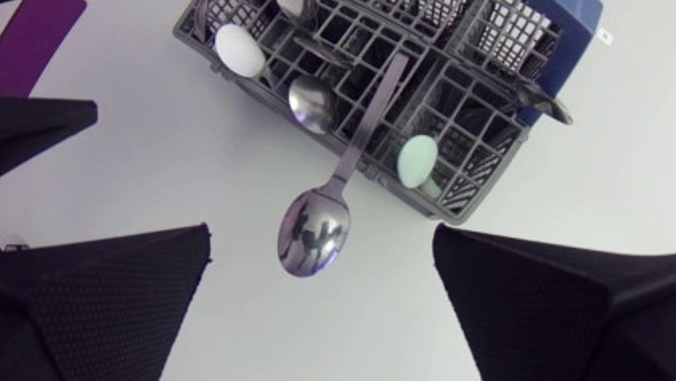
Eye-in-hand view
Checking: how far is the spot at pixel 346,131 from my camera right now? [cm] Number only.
18.8
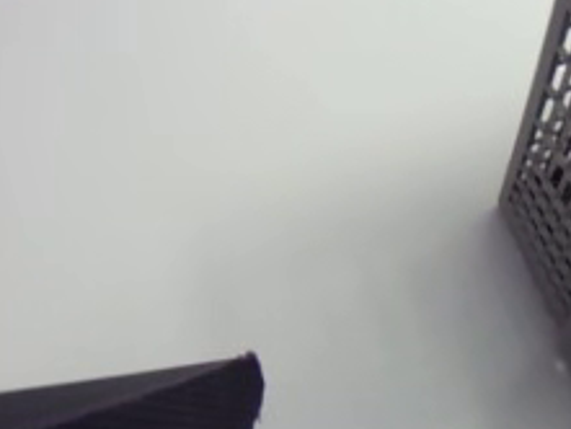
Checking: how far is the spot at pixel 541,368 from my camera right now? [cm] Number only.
18.5
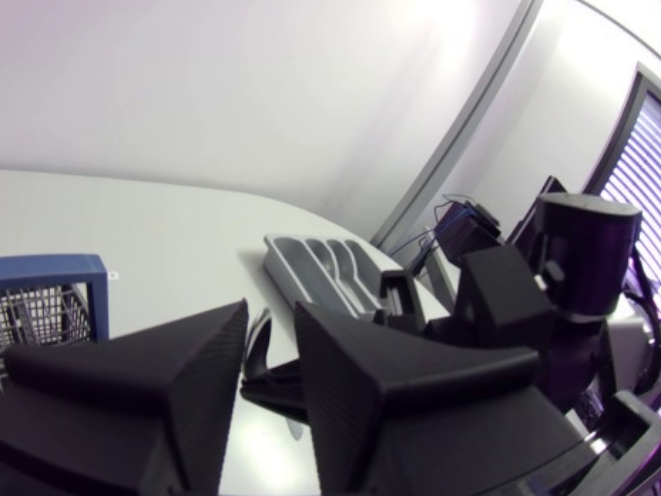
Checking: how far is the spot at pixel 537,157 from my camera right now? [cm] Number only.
177.8
